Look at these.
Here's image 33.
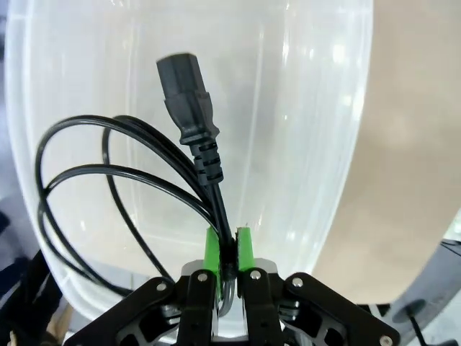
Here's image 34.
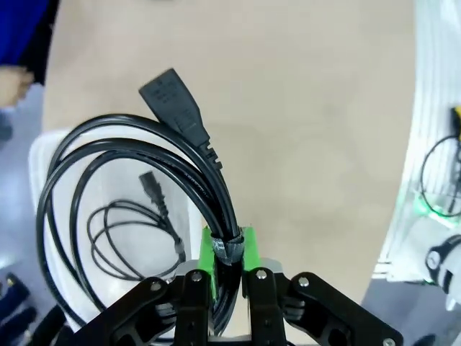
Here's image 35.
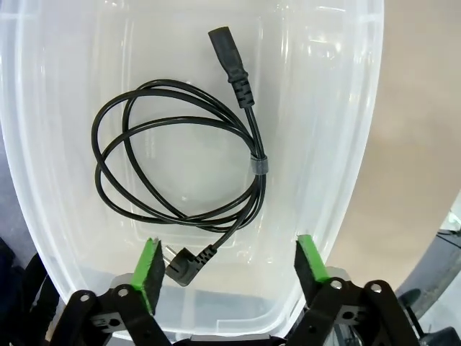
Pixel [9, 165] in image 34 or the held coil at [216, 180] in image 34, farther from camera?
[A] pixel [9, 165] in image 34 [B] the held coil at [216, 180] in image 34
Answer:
A
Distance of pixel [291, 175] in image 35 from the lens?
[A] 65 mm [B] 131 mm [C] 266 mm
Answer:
C
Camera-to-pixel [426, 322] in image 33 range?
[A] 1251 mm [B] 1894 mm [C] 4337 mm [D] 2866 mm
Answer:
B
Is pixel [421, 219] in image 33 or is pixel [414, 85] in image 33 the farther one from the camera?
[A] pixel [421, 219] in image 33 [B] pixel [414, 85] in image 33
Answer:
A
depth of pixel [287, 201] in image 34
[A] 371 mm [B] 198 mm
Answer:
A
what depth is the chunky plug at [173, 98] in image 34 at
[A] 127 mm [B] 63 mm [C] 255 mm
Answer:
A
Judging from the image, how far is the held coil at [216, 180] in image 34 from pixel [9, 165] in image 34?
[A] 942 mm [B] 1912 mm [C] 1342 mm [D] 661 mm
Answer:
B
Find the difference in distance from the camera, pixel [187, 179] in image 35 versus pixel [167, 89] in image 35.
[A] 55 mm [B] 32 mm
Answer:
A
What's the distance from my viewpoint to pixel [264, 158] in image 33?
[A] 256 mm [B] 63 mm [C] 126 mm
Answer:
A
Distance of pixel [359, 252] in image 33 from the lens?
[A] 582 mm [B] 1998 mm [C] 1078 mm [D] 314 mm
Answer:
D
